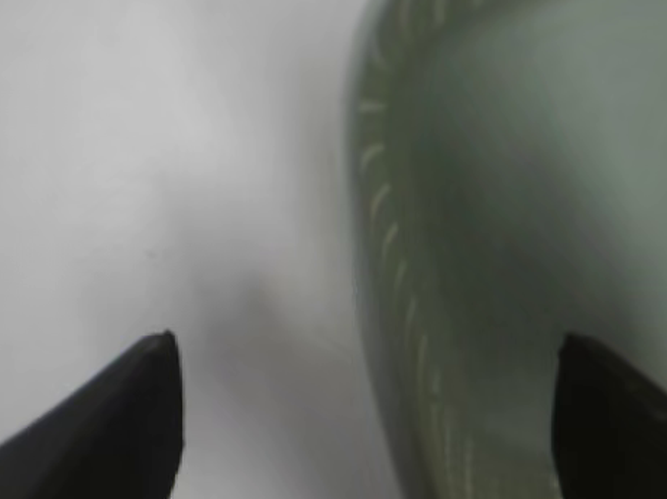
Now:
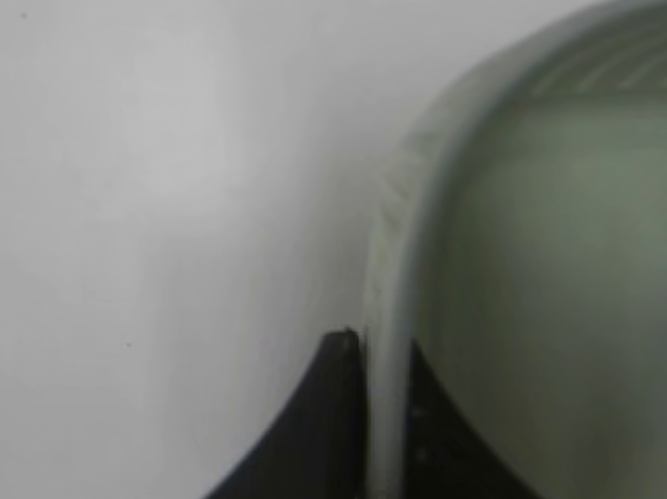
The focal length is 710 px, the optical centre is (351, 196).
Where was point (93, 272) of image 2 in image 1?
[21, 411]
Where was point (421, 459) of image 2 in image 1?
on the gripper
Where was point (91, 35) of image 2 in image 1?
out of view
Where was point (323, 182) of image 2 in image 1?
[291, 235]
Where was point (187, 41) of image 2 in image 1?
[72, 92]
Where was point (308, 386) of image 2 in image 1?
on the gripper
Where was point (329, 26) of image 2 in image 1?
[255, 33]
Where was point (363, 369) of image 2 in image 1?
on the gripper
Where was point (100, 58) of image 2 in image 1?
out of view
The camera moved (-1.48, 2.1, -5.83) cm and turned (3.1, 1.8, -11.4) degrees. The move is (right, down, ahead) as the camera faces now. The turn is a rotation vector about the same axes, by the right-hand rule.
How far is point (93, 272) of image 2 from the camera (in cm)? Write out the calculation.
Match in image 1: (21, 411)
Lens distortion: small
Without the rotation = (21, 411) rotated by (-3.1, -1.8, 11.4) degrees = (-53, 383)
Parallax in x = -53 − 93 = -146 px
Pixels from centre = -53 − 351 = -404 px
Depth = (focal length × move right − pixels from centre × move ahead) ÷ parallax = (710 × (-1.48) − (-404) × (-5.83)) ÷ (-146) = (-1050.8 − 2355.32) ÷ (-146) = -3406.12 ÷ (-146) = 23.3 cm
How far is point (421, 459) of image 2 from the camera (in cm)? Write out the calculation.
Match in image 1: it moves with the camera, so can't triangulate
Depth ≈ 8.0 cm
